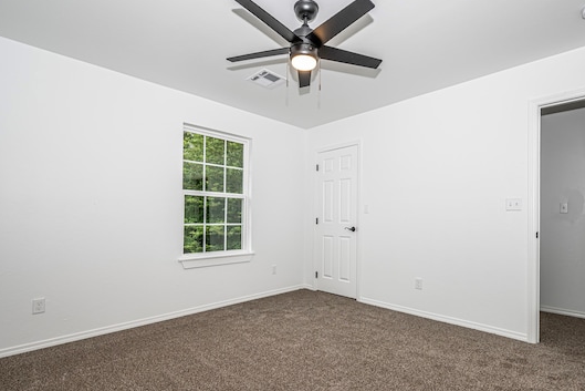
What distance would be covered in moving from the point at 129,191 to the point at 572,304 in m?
4.81

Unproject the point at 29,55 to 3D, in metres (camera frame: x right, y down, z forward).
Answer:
(-2.09, -1.10, 2.79)

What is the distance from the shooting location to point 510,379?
202 centimetres

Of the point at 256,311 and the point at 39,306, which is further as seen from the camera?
the point at 256,311

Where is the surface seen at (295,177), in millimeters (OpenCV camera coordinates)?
(62, -250, 4789)

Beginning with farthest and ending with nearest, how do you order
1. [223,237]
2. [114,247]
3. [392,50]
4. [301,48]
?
[223,237]
[114,247]
[392,50]
[301,48]

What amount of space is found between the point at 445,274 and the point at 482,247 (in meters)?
0.47

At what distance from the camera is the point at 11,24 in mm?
2509

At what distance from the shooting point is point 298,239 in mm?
4766

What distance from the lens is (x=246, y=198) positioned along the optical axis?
4.28 meters

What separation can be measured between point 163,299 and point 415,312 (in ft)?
8.86

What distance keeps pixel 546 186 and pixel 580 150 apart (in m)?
0.49

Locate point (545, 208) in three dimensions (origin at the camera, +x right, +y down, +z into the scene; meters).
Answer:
(2.98, 0.16, 3.64)

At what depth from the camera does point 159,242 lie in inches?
134

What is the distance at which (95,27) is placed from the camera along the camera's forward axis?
250 cm

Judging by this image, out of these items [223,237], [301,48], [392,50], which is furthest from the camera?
[223,237]

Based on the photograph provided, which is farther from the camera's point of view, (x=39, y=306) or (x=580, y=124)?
(x=580, y=124)

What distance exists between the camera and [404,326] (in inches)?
122

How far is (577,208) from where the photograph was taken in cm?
338

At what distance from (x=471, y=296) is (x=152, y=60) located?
366 centimetres

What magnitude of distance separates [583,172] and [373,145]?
2.27 metres

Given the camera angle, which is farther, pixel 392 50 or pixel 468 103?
pixel 468 103

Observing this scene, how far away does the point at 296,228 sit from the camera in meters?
4.76
